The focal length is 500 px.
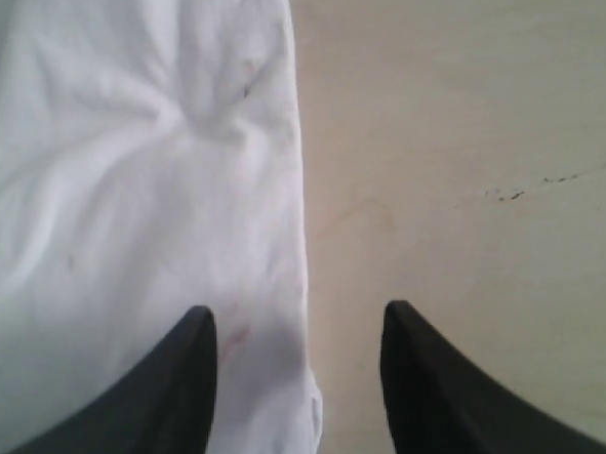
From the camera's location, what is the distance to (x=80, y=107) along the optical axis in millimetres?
173

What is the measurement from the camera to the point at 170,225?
15.8cm

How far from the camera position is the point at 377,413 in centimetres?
16.9

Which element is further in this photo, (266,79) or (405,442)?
(266,79)

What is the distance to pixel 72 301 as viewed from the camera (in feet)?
0.511

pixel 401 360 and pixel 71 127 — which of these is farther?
pixel 71 127

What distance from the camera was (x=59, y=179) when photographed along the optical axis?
0.550ft

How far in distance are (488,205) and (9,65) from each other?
16.9 centimetres

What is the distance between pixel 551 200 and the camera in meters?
0.161

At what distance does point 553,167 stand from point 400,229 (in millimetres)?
51

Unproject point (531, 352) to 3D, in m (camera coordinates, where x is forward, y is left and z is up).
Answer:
(0.162, -0.071, -0.039)

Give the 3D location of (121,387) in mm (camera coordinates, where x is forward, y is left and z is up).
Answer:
(82, 29, -26)

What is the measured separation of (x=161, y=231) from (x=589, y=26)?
15.0 centimetres

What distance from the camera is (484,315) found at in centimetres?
16.5

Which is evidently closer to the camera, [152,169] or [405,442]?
[405,442]

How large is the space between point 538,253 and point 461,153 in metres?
0.040

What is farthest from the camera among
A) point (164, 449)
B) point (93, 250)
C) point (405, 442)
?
point (93, 250)

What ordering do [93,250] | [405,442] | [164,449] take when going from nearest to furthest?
1. [164,449]
2. [405,442]
3. [93,250]

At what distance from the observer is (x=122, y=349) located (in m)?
0.149

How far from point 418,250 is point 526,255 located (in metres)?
0.033

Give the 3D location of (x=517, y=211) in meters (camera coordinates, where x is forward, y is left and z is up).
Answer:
(0.163, -0.069, 0.005)

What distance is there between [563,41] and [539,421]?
133mm

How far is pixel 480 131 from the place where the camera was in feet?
0.544
